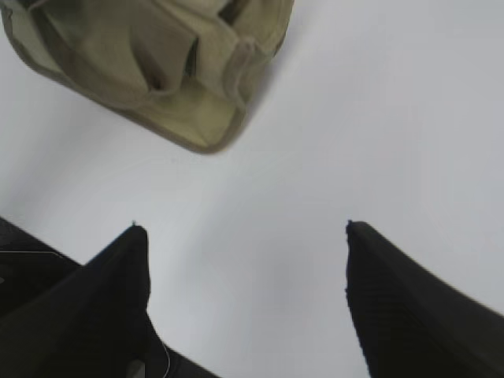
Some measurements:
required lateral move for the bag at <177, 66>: left
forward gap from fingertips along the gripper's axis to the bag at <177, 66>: 8 inches
